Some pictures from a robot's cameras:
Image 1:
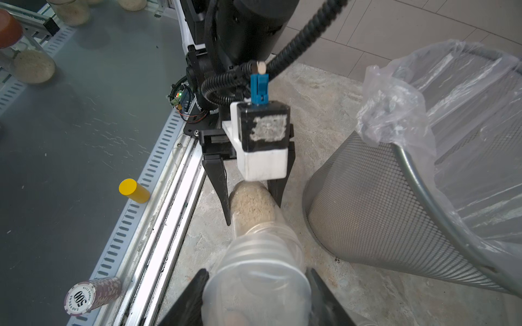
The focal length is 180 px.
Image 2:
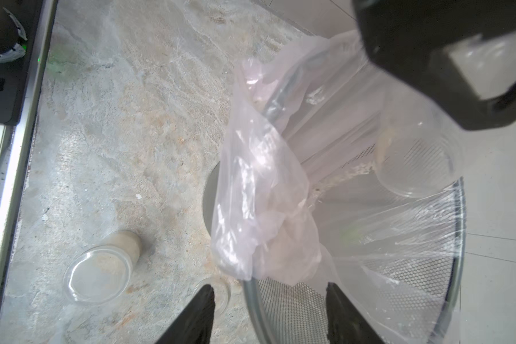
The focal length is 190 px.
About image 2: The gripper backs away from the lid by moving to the right.
